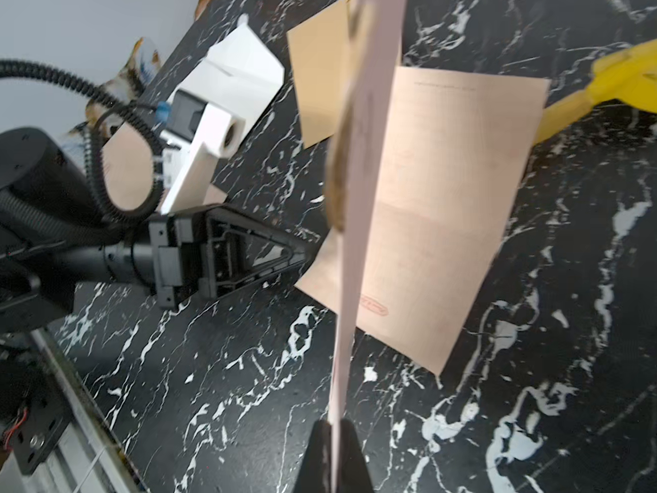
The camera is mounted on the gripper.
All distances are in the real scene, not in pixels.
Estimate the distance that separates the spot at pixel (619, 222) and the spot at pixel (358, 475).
25.1cm

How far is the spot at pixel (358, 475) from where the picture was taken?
7.1cm

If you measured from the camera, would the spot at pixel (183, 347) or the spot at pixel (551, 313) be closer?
the spot at pixel (551, 313)

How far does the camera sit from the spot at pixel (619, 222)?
22.3cm

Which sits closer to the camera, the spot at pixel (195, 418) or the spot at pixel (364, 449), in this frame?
the spot at pixel (364, 449)

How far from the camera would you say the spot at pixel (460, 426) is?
21.9cm

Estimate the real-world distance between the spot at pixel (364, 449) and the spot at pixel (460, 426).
6.9cm

